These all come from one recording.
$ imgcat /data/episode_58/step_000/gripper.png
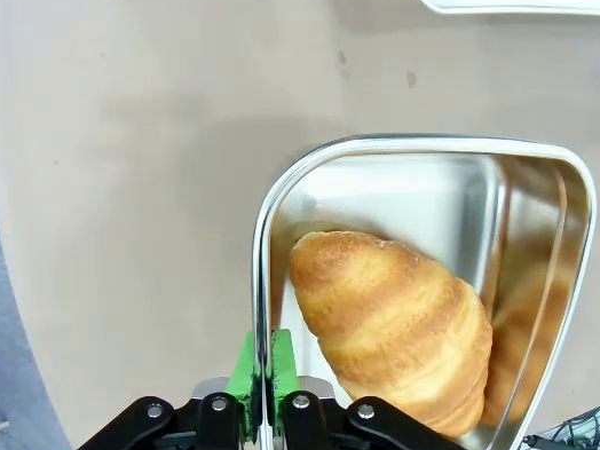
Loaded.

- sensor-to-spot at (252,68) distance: 30.4 centimetres
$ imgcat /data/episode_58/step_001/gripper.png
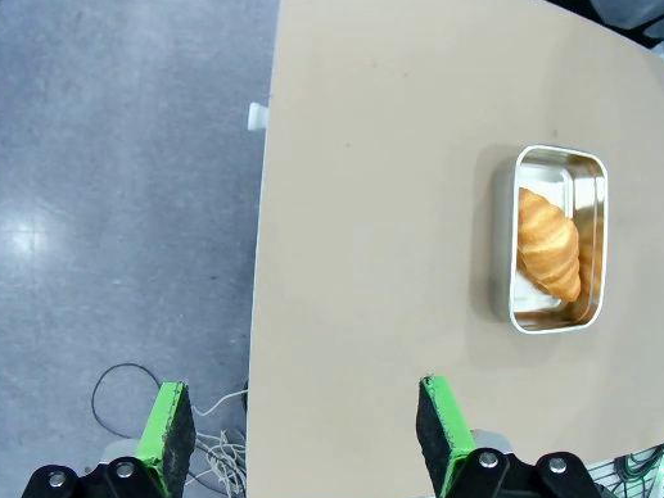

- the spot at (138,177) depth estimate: 125.0 centimetres
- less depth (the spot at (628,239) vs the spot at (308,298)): the spot at (308,298)
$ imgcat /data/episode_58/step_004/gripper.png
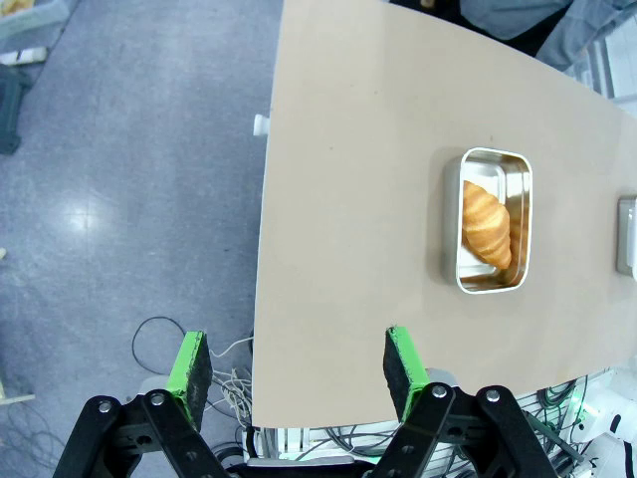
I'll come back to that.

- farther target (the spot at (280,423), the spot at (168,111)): the spot at (168,111)
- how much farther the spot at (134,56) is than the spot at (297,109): 75.2 centimetres
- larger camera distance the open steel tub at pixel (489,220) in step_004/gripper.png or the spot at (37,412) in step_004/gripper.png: the spot at (37,412) in step_004/gripper.png
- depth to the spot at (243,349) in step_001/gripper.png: 134.6 centimetres
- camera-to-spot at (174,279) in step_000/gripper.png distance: 33.2 centimetres
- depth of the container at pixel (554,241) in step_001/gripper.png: 43.1 centimetres
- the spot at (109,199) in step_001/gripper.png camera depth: 123.6 centimetres
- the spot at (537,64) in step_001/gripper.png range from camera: 47.1 centimetres
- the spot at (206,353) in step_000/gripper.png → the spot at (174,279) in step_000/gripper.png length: 7.3 centimetres
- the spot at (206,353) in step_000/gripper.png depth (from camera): 34.7 centimetres
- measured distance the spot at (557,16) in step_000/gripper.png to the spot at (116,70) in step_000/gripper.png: 40.2 centimetres
